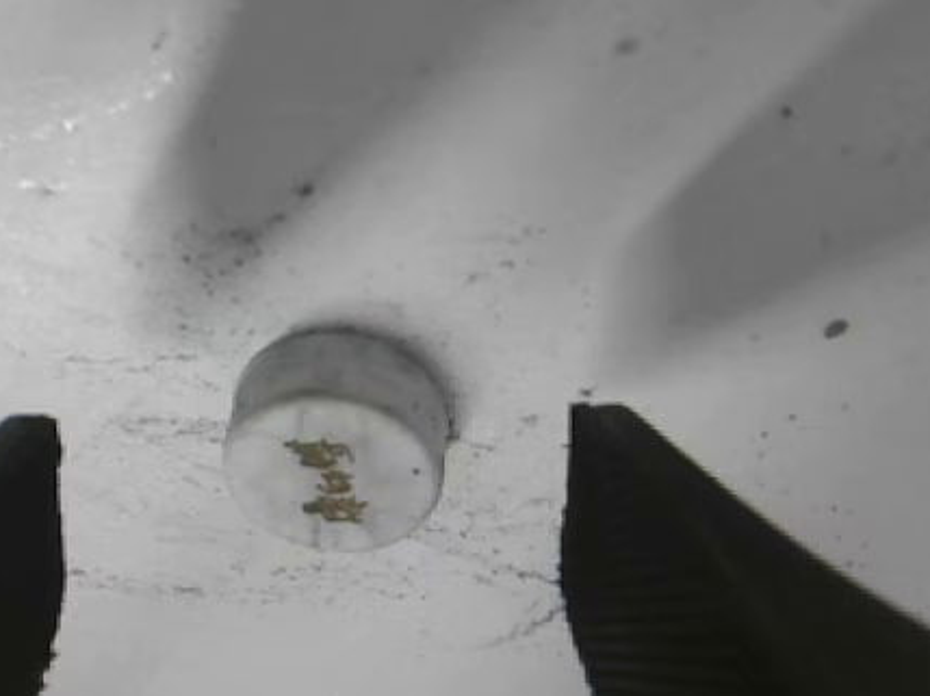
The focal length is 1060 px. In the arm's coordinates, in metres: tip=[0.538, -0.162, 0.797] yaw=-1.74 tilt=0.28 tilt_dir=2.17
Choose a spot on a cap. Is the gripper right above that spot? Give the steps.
Cap: at (341, 436)
Going straight down, the gripper lands at: (333, 420)
Error right in the image ≈ 0.000 m
Error up in the image ≈ -0.002 m
Image right, in the arm's axes = (cos(yaw), sin(yaw)) = (cos(-1.74), sin(-1.74)) = (-0.168, -0.986)
Image up, in the arm's axes = (-sin(yaw), cos(yaw)) = (0.986, -0.168)
Move = error right × image right + error up × image up = 0.000 × (-0.168, -0.986) + (-0.002) × (0.986, -0.168) = (-0.002, 0.000) m
Target = tip + move = (0.538, -0.162) + (-0.002, 0.000) = (0.536, -0.162) m
Length of the move = √((-0.002)² + 0.000²) = 0.002 m
Lined up (within 0.02 m)? 0.002 < 0.02, so yes
